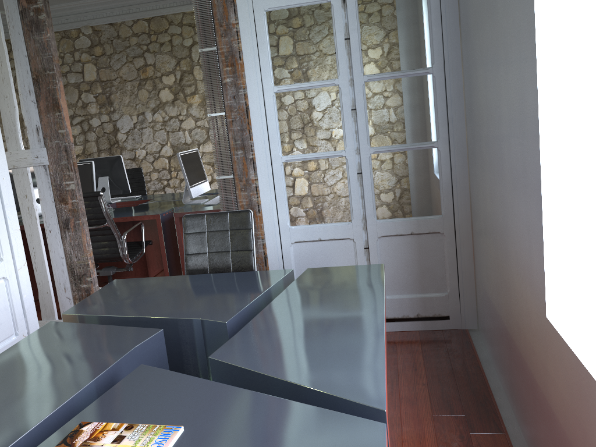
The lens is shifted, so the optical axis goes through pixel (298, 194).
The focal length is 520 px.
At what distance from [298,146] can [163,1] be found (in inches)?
151

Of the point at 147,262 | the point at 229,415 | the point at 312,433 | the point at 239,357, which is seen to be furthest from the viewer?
the point at 147,262

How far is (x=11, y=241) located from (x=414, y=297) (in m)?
2.58

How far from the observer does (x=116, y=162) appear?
5.35m

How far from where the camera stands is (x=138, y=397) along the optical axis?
4.98 ft

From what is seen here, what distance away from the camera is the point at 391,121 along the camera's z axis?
3087 mm

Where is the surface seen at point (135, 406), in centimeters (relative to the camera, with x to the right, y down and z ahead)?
(-46, 60, 147)

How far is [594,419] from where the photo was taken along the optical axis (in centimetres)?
133

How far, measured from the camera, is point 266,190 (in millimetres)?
3269

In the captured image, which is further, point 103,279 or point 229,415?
point 103,279

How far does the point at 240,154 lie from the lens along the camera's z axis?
3.25 meters

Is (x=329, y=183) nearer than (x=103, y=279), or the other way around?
(x=329, y=183)

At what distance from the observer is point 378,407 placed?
4.37 ft

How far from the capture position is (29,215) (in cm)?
367

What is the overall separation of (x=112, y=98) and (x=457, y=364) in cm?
529

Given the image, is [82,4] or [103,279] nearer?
[103,279]

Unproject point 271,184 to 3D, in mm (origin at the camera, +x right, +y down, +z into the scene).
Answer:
(-167, -66, 3257)

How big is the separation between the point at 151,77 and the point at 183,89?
0.44 meters

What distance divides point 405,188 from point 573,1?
171 cm

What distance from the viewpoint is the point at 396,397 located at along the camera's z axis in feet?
8.35

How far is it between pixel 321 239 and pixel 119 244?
175 centimetres

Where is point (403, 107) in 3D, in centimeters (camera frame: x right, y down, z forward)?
(62, -52, 306)

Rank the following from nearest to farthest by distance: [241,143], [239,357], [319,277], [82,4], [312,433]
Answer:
[312,433] < [239,357] < [319,277] < [241,143] < [82,4]
